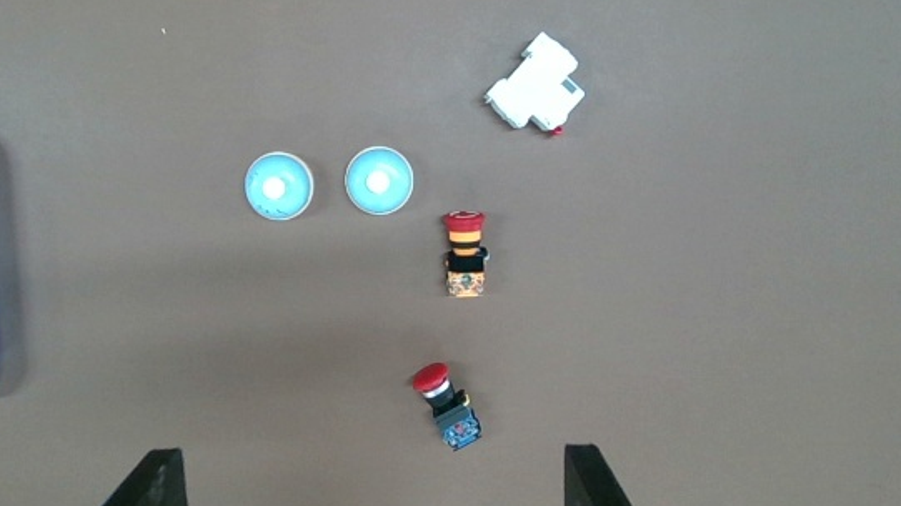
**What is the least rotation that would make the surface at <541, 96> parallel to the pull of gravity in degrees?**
89

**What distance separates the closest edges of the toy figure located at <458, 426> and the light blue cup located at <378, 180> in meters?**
0.152

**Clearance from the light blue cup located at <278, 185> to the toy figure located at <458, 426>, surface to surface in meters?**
0.189

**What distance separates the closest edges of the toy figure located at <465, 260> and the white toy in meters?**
0.083

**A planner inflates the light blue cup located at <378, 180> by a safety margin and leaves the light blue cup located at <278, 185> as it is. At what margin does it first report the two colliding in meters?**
0.030

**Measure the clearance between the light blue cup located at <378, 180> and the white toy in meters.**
0.091

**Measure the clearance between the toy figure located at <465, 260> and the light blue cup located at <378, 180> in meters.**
0.037

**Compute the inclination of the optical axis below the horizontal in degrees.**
80

